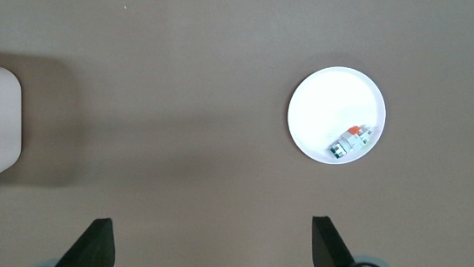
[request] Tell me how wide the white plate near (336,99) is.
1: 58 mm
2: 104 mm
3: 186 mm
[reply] 3
